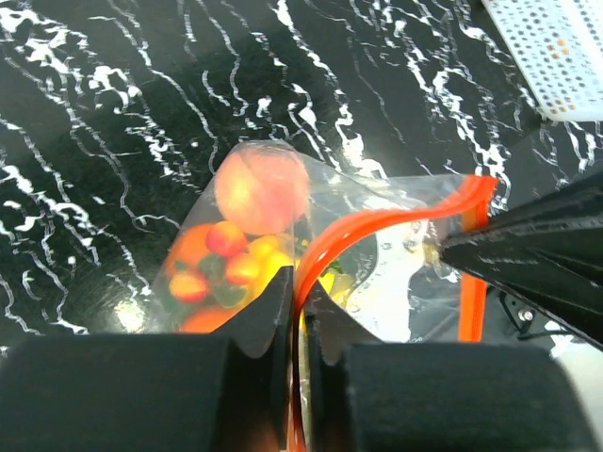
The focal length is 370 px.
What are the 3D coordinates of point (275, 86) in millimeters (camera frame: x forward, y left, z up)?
(383, 29, 150)

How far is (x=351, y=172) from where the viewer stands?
40.4 centimetres

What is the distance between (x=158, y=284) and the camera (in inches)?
13.82

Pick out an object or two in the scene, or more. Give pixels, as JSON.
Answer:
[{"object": "red-orange zipper", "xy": [377, 223]}]

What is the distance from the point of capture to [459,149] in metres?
0.441

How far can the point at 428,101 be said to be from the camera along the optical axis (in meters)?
0.431

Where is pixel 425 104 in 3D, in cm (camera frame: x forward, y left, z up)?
(42.9, -14.4, 14.7)

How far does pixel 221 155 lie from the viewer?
36.8 cm

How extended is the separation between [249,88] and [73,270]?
0.794ft

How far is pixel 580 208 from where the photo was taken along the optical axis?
12.7 cm

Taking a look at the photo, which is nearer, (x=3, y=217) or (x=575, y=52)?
(x=3, y=217)

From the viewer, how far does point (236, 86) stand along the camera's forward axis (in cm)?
37.2

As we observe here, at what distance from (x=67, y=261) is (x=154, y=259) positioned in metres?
0.074

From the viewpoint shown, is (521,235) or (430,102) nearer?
(521,235)

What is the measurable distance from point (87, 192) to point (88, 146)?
0.043 m

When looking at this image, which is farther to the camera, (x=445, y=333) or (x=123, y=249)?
(x=445, y=333)

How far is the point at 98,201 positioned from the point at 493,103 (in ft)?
1.517

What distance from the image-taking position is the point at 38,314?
12.76 inches
